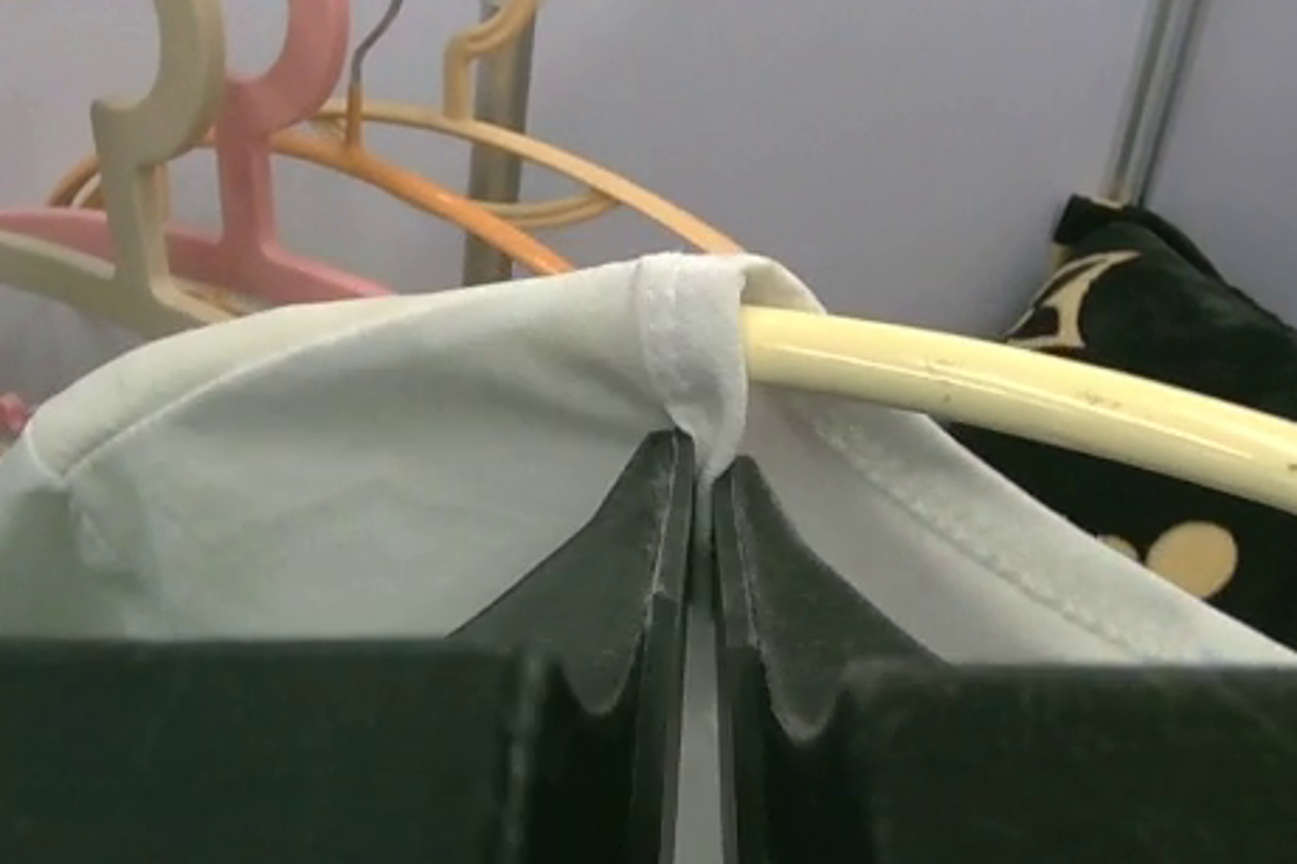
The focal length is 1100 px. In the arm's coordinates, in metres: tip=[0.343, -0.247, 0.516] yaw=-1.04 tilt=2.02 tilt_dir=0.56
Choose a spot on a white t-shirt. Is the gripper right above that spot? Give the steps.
White t-shirt: pixel (215, 485)
Where the gripper would land: (703, 470)
Gap right in the image ≈ -0.075 m
Gap up in the image ≈ 0.016 m
Image right, in the arm's axes = (cos(yaw), sin(yaw)) = (cos(-1.04), sin(-1.04)) = (0.506, -0.862)
Image up, in the arm's axes = (-sin(yaw), cos(yaw)) = (0.862, 0.506)
Move = gap right × image right + gap up × image up = -0.075 × (0.506, -0.862) + 0.016 × (0.862, 0.506) = (-0.024, 0.073) m
Goal = tip + move = (0.343, -0.247) + (-0.024, 0.073) = (0.319, -0.174) m
Distance to move = √((-0.024)² + 0.073²) = 0.077 m
Lined up (within 0.02 m)? 0.077 ≥ 0.02, so no
